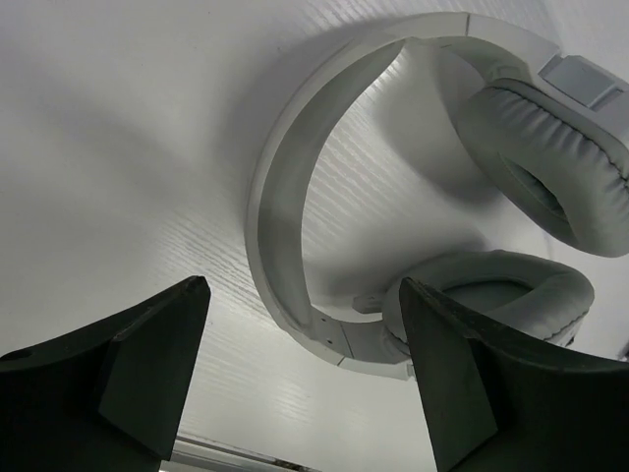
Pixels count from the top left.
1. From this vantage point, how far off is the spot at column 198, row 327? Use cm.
about 13.8 centimeters
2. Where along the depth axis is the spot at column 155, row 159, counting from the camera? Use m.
about 0.183 meters
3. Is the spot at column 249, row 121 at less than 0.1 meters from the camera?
no
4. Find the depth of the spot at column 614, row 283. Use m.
about 0.342 meters
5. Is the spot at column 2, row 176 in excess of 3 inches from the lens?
yes
